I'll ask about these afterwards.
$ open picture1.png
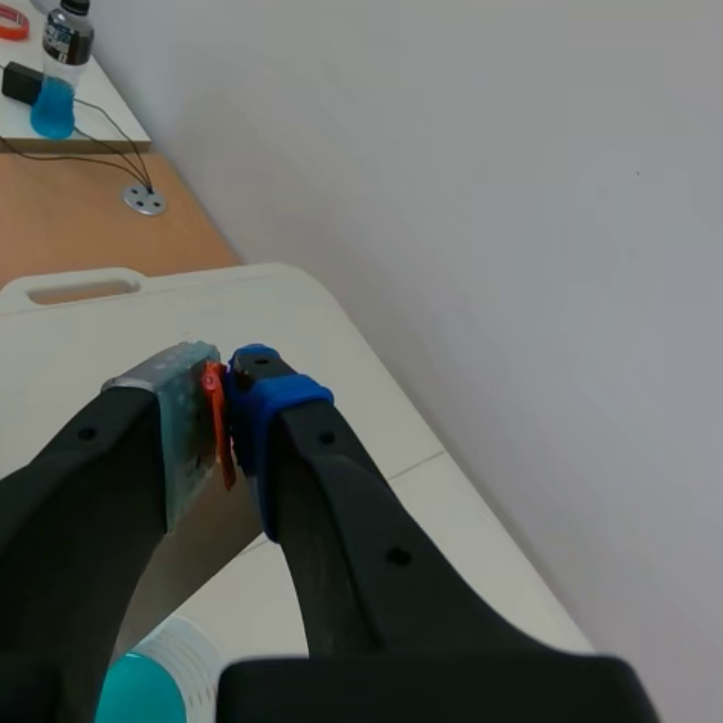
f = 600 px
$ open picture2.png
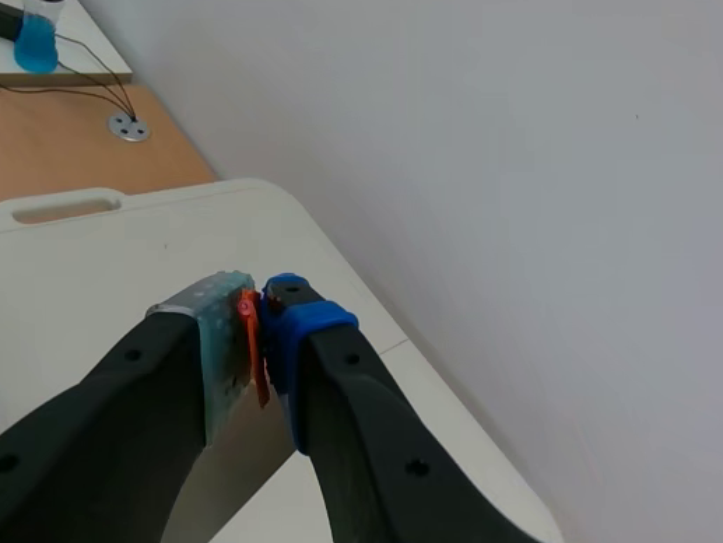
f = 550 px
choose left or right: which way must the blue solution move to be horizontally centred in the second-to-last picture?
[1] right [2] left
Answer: [1] right
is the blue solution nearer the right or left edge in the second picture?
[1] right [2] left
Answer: [2] left
